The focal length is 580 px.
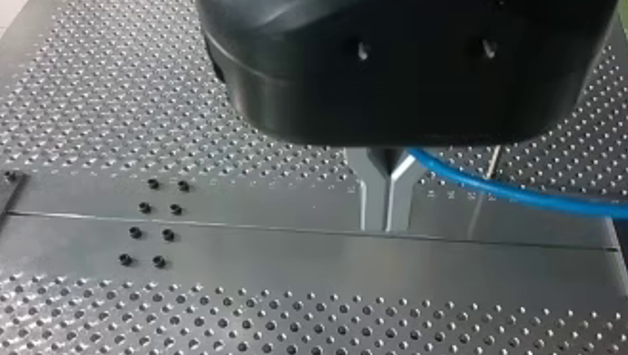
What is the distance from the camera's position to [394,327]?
0.476 m

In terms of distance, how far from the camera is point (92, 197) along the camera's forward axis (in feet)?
1.892

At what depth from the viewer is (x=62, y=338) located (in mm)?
478

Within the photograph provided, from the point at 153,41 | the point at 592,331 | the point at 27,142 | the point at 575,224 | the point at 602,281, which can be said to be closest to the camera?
the point at 592,331

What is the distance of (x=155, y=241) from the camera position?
0.540 meters

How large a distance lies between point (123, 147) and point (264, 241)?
0.648ft

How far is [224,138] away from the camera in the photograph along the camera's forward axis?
2.067 feet

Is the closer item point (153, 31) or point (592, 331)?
point (592, 331)

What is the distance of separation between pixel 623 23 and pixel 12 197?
2.473 feet

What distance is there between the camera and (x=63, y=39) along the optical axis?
0.750m

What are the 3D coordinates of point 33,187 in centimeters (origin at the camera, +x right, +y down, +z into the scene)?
(-27.6, 1.1, 58.7)

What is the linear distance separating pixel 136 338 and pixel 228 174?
7.38 inches

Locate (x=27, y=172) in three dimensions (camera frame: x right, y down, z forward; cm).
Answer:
(-28.7, -0.4, 60.0)

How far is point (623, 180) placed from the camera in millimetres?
577

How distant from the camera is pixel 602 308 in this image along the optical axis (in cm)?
48.3

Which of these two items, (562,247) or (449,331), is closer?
(449,331)

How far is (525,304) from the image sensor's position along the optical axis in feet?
1.598

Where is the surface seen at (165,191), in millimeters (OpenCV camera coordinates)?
(-147, 14, 580)

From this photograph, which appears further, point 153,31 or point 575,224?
point 153,31

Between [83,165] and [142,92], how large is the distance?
120mm

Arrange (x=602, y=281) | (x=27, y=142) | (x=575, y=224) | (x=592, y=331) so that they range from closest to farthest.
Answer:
(x=592, y=331)
(x=602, y=281)
(x=575, y=224)
(x=27, y=142)

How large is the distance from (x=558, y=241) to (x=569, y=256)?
18mm

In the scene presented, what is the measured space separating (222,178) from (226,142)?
0.052 m
